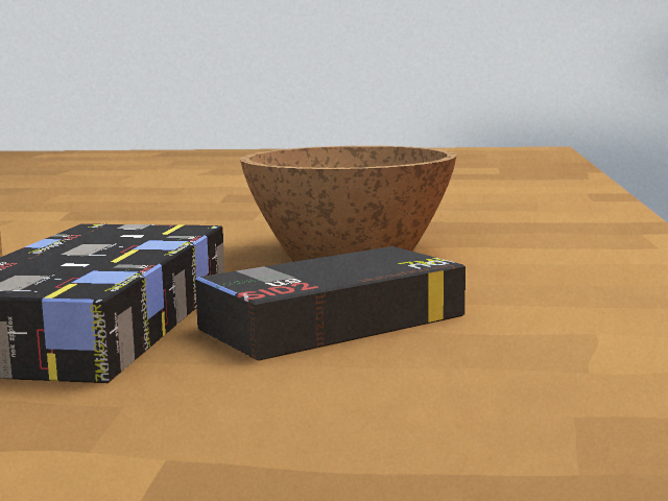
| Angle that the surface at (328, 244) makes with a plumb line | 30° |
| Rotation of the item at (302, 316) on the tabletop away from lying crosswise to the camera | 33° |
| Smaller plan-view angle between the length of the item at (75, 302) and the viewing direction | 10° |
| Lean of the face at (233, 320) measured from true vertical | 0° |
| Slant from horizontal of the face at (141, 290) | 90° |
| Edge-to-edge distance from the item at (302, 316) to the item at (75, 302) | 1 centimeter |
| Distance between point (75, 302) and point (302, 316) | 7 centimeters |
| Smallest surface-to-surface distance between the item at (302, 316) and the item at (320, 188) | 3 centimeters |
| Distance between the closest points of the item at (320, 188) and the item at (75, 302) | 3 centimeters |
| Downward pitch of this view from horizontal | 12° |
